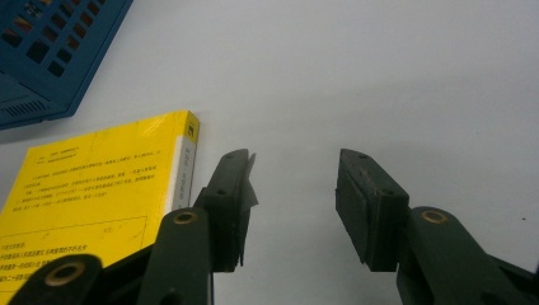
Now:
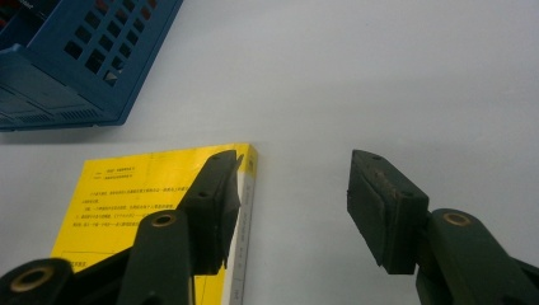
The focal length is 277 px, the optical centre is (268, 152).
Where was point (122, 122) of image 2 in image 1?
[72, 113]
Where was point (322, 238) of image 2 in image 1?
[257, 187]
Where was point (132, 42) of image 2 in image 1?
[80, 35]
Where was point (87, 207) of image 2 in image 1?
[28, 191]
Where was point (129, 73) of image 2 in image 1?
[77, 65]
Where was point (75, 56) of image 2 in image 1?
[14, 45]
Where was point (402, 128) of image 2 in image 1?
[328, 82]
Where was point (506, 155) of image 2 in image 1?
[414, 92]
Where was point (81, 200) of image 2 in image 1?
[23, 185]
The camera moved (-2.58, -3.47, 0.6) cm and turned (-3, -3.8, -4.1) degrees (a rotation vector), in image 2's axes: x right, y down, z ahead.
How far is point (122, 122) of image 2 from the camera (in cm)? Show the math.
Match in image 1: (72, 113)
Lens distortion: small
With the camera's turn undone = (72, 113) rotated by (3, 3.8, 4.1) degrees = (100, 87)
Shift in y = 87 - 122 = -35 px
Pixels from centre = 87 - 152 = -65 px
Depth = (focal length * move down - pixels from centre * move ahead) / shift = (277 * (-3.47) - (-65) * 0.6) / (-35) = (-961.19 - (-39)) / (-35) = -922.19 / (-35) = 26.3 cm
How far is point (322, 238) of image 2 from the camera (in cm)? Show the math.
Match in image 1: (257, 187)
Lens distortion: small
With the camera's turn undone = (257, 187) rotated by (3, 3.8, 4.1) degrees = (273, 172)
Shift in y = 172 - 238 = -66 px
Pixels from centre = 172 - 152 = 20 px
Depth = (focal length * move down - pixels from centre * move ahead) / shift = (277 * (-3.47) - 20 * 0.6) / (-66) = (-961.19 - 12) / (-66) = -973.19 / (-66) = 14.7 cm
